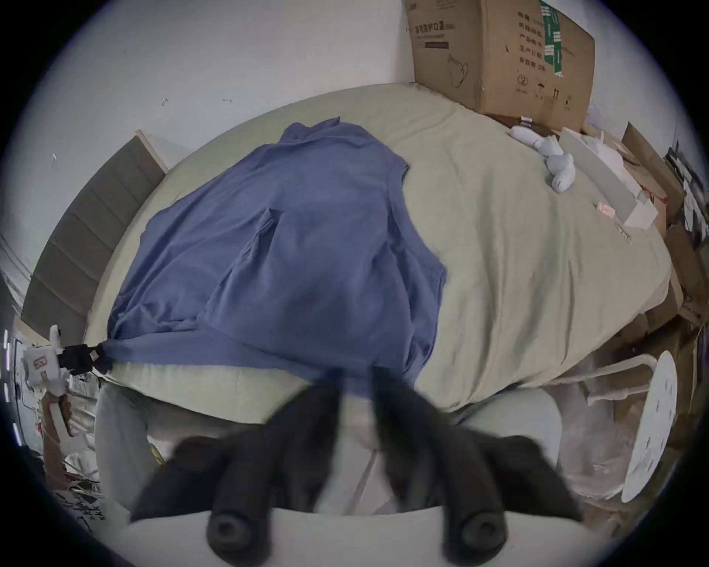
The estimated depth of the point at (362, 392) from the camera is 5.5 in.
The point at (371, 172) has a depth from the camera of 10.7 in.
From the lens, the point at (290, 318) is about 6.9 in away.
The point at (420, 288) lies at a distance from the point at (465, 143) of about 12.9 in.
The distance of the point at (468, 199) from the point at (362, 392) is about 9.8 in.
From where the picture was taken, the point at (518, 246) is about 7.3 in away.
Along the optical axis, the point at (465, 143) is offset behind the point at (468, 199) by 2.7 in.
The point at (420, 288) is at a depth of 6.9 in.
